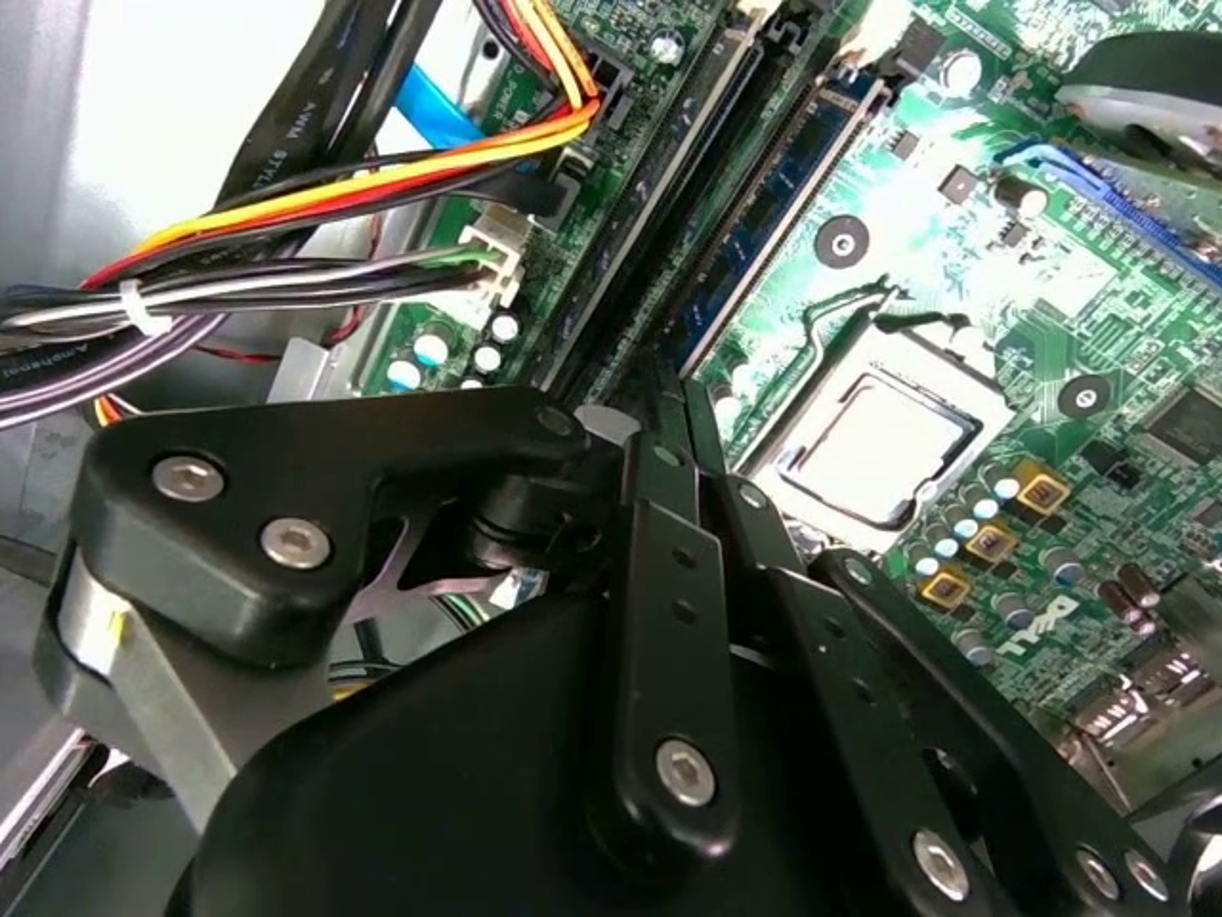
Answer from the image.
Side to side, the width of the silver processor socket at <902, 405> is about 6.2 centimetres.
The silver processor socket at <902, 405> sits 18.2 centimetres from the camera.
